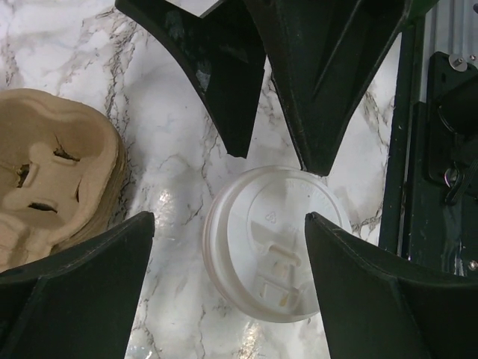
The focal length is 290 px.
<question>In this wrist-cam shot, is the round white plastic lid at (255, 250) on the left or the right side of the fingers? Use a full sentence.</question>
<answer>The round white plastic lid at (255, 250) is positioned to the gripper's right.</answer>
